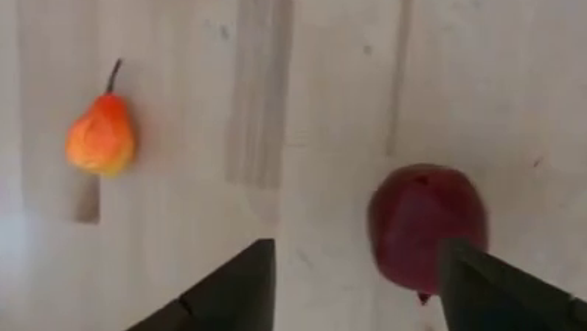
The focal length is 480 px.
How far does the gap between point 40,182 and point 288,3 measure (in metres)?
0.156

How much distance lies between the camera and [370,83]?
19.5 cm

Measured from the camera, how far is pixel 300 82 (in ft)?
0.665

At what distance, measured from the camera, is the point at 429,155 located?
192mm

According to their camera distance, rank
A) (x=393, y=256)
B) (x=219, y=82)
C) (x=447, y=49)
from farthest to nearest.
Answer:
(x=219, y=82) > (x=447, y=49) > (x=393, y=256)

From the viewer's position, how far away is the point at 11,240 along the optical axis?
0.848 feet

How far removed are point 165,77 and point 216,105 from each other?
0.027 meters

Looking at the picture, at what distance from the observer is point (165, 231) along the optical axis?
0.759ft

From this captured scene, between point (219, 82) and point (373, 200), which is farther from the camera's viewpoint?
point (219, 82)

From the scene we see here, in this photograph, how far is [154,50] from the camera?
0.718ft

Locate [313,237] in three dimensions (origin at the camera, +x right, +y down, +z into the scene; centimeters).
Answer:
(0.9, 3.2, 21.1)

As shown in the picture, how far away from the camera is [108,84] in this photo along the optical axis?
226 millimetres

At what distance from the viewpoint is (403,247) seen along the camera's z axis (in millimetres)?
162

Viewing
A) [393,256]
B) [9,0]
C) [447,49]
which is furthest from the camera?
[9,0]

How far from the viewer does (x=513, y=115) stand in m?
0.182

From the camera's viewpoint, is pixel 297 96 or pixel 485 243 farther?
pixel 297 96

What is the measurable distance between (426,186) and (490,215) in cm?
4.5

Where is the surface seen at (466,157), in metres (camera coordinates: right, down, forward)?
(0.069, -0.003, 0.189)

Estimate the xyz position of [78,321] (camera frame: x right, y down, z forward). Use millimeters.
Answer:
(-114, 83, 254)

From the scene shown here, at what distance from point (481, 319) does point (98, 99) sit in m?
0.190

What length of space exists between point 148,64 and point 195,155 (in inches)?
1.85

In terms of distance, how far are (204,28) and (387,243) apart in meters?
0.122

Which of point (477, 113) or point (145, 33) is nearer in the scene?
point (477, 113)
